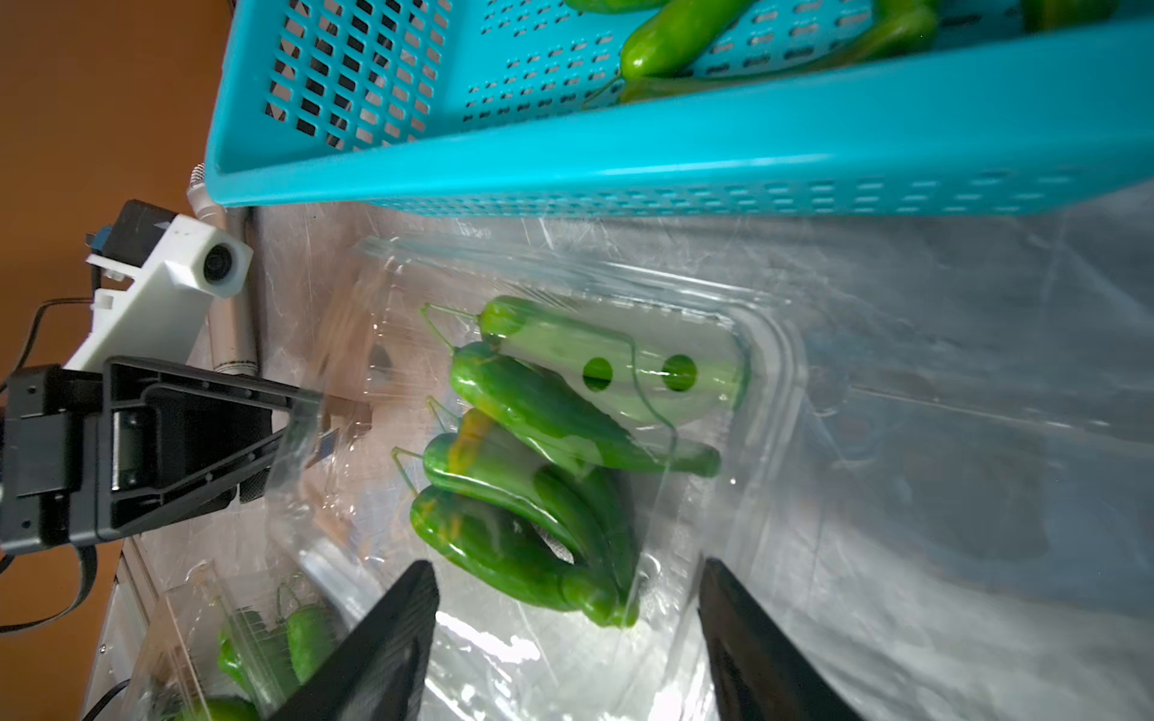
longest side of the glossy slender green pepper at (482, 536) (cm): 10
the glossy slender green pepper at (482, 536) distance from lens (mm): 156
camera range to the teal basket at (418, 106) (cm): 25
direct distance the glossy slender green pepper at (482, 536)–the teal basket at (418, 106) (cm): 24
